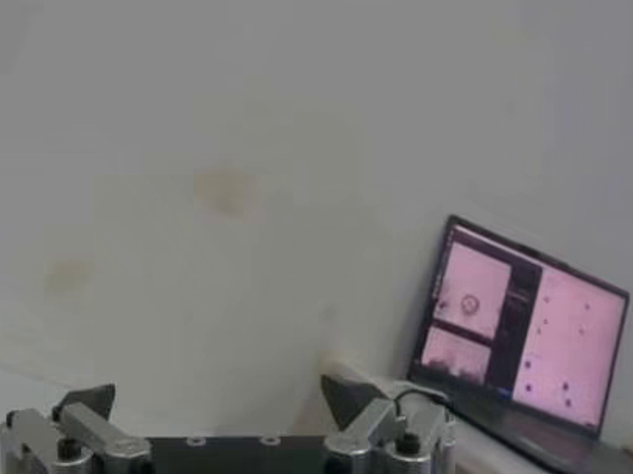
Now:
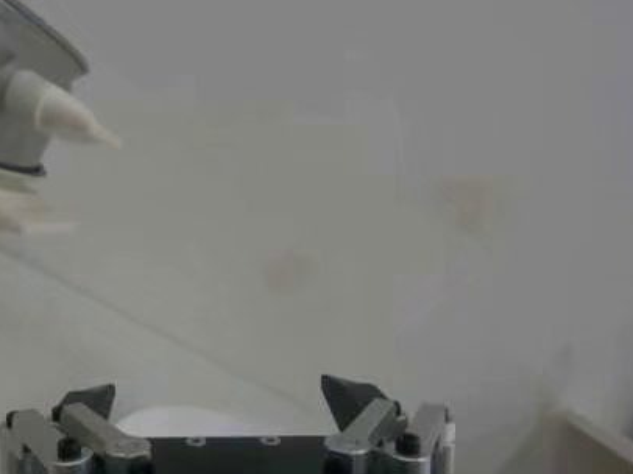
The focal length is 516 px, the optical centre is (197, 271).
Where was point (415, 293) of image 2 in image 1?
[191, 277]
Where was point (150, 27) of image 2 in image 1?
out of view
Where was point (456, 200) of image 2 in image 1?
[213, 187]
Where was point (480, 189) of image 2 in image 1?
[234, 175]
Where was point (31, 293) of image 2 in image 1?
out of view
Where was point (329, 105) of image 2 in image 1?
[84, 111]
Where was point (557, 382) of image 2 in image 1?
[327, 338]
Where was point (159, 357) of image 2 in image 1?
out of view
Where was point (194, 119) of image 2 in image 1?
out of view
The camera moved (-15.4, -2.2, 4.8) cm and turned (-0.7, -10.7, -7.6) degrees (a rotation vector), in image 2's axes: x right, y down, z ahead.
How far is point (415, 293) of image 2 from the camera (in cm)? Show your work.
Match in image 1: (191, 277)
Lens distortion: small
Corrected for the turn = (191, 277) rotated by (0.7, 10.7, 7.6) degrees = (288, 276)
Disparity in x = 288 - 415 = -127 px
Pixels from centre = 288 - 197 = 91 px
Depth = (focal length × move right - pixels from centre × move ahead) / disparity = (516 × (-15.4) - 91 × 4.8) / (-127) = (-7946.4 - 436.8) / (-127) = -8383.2 / (-127) = 66.0 cm
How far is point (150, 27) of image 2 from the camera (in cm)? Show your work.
Match in image 1: out of view, so can't triangulate
Depth ≈ 63.3 cm
